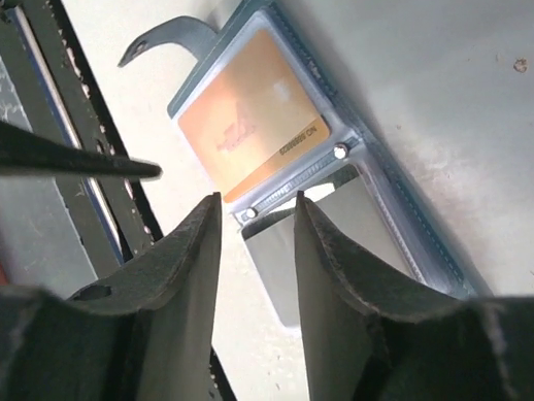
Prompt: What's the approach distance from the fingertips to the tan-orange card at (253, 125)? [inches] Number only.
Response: 2.4

